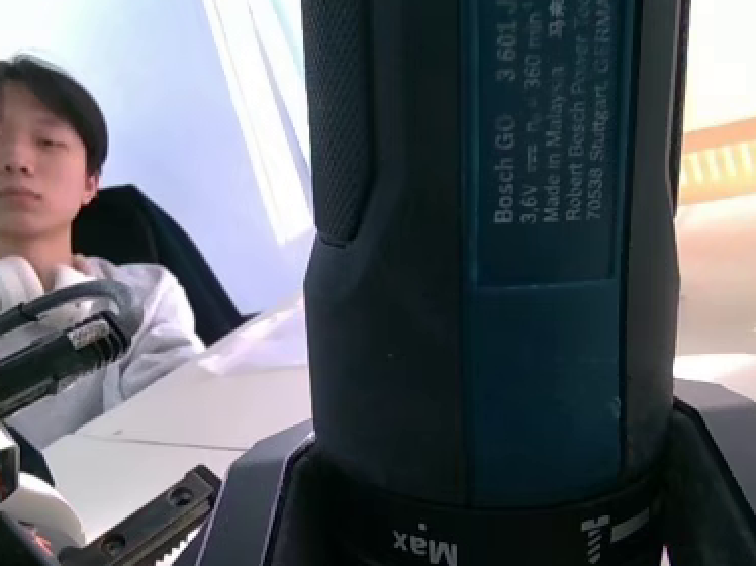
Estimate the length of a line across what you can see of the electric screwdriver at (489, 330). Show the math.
Real size ≈ 3.5 cm
Edges: (308, 330), (674, 330)
Size in the image = 674 - 308 = 366 px
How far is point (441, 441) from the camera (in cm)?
7.1
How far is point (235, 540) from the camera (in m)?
0.070
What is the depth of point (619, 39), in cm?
6.2
